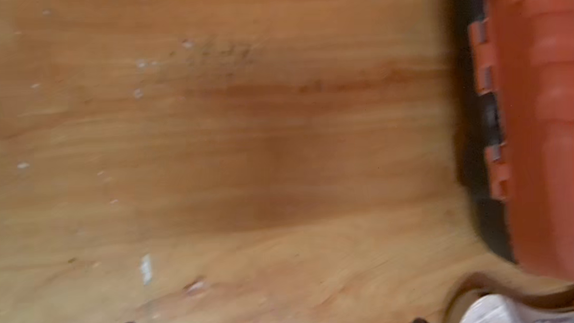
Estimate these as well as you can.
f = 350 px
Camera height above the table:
185 mm
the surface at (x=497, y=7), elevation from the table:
45 mm
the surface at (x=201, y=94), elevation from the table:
0 mm
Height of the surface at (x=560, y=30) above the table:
54 mm
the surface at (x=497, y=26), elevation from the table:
43 mm
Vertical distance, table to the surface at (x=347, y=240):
0 mm
